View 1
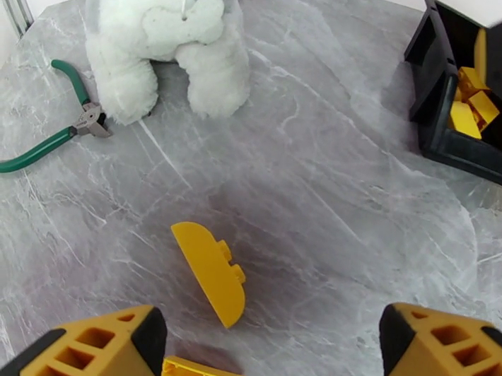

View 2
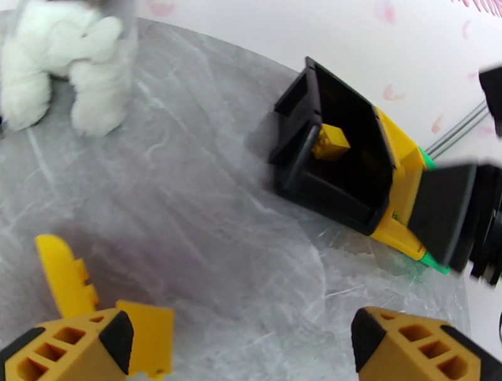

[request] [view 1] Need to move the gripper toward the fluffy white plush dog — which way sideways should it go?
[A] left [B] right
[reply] A
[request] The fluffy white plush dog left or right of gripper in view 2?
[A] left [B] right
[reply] A
